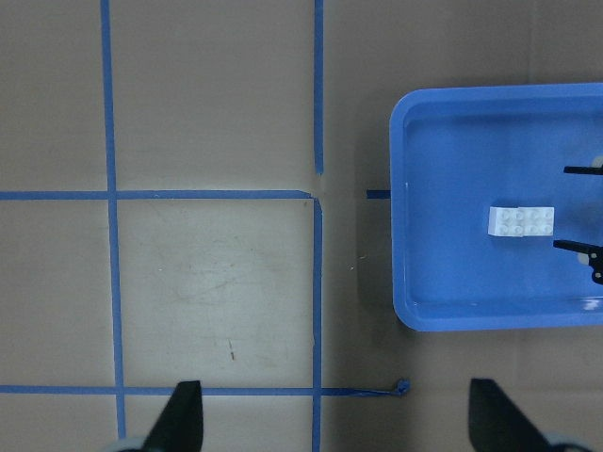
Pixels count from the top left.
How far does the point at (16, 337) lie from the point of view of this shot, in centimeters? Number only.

52.9

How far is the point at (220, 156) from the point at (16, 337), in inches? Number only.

13.1

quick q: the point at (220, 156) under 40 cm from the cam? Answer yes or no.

No

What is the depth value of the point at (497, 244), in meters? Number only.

0.512

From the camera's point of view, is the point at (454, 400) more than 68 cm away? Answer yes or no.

No

